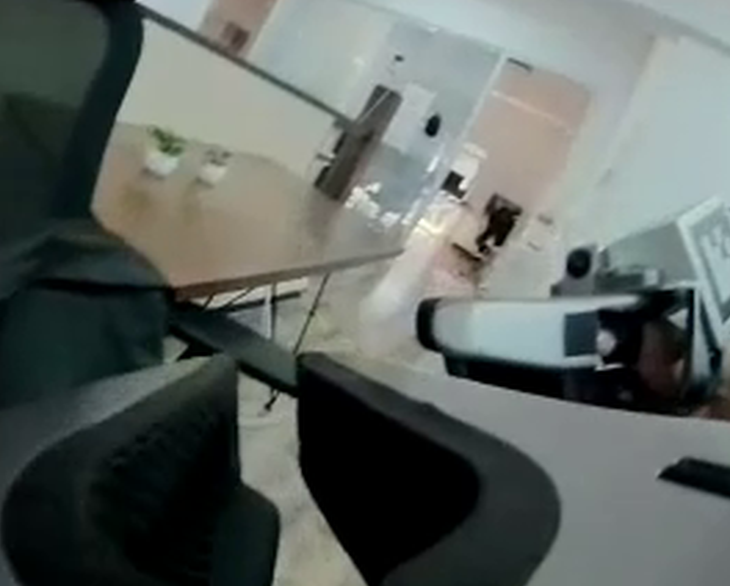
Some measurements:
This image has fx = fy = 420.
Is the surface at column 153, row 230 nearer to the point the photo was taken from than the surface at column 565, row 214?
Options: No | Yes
Yes

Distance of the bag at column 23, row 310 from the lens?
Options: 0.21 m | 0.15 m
0.21 m

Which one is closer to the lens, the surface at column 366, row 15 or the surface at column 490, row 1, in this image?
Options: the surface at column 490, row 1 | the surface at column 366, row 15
the surface at column 490, row 1

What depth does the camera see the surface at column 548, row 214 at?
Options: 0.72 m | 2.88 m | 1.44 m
2.88 m

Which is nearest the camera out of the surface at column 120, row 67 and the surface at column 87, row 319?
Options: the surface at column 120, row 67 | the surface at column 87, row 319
the surface at column 87, row 319

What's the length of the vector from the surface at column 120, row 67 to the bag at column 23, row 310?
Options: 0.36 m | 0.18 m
0.36 m

